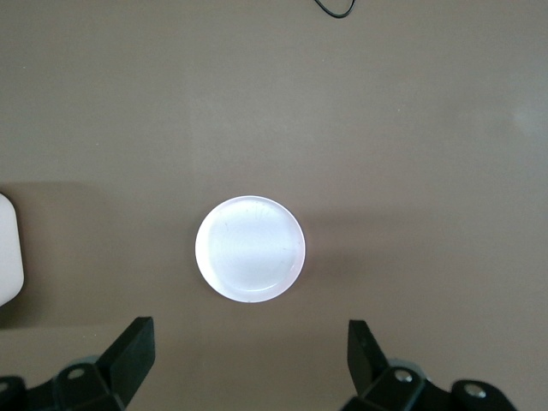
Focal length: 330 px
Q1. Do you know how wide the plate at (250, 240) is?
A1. ~18.4 cm

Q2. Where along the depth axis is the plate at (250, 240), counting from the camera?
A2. ~57.4 cm

